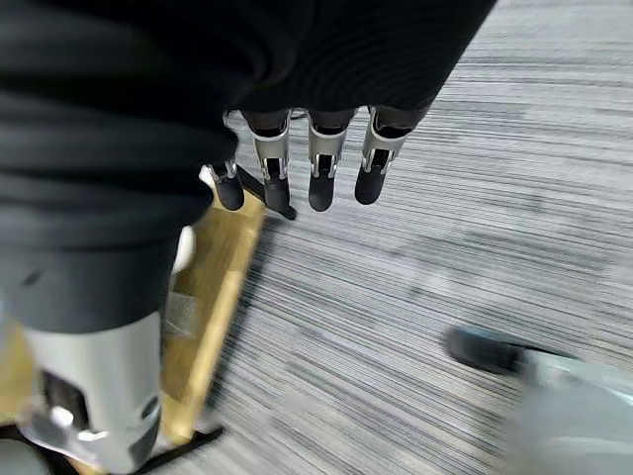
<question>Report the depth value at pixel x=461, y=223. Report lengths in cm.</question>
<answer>Roughly 58.9 centimeters</answer>
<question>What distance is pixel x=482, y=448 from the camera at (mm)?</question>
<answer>Roughly 512 millimeters</answer>
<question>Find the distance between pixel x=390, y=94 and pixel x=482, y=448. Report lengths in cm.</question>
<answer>Roughly 62.6 centimeters</answer>
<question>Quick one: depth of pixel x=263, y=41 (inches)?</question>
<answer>Roughly 2.1 inches</answer>
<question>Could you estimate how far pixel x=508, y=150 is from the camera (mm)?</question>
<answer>Roughly 580 millimeters</answer>
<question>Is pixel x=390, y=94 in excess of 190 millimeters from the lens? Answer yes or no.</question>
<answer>No</answer>
